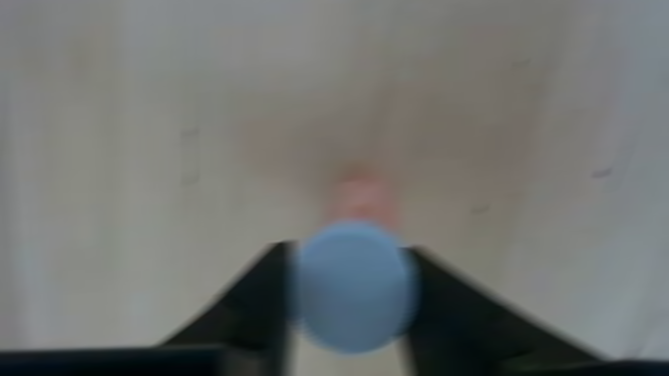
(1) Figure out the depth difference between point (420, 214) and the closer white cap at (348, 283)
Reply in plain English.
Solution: 6.5 centimeters more distance.
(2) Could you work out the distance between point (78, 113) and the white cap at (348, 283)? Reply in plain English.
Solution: approx 12.8 centimeters
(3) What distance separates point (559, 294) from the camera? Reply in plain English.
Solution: Approximately 15.8 centimeters.
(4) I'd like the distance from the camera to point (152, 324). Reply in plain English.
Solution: Somewhere near 18.3 centimeters.
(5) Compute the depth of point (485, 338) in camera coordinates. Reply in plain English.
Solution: 6.4 centimeters, roughly.
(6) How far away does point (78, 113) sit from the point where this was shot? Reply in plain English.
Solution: It's about 16.0 centimeters away.
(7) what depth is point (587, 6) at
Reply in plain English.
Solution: Depth: 13.1 centimeters.
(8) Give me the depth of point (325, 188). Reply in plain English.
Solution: Somewhere near 15.7 centimeters.
